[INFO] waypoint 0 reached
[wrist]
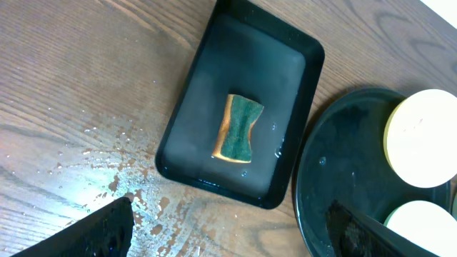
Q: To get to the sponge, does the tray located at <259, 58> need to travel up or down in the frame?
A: Down
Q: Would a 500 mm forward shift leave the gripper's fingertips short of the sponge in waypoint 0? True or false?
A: False
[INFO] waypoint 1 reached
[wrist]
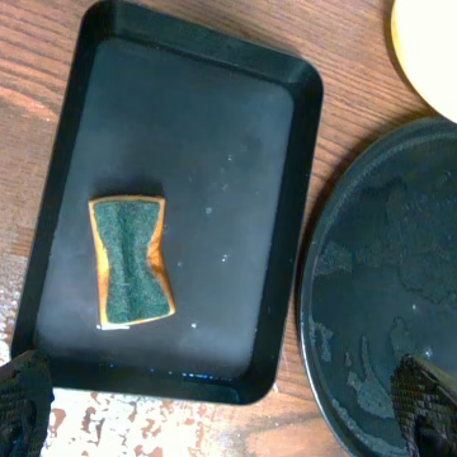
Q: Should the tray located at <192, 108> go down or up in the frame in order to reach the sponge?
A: Down
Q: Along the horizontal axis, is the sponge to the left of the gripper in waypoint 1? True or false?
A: True
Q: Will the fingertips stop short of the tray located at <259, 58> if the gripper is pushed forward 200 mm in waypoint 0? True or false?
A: True
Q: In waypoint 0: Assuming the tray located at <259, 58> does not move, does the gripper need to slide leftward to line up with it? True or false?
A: False
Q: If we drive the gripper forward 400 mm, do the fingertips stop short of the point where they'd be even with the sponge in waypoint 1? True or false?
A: False
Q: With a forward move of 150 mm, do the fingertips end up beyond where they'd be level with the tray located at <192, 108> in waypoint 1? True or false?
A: False
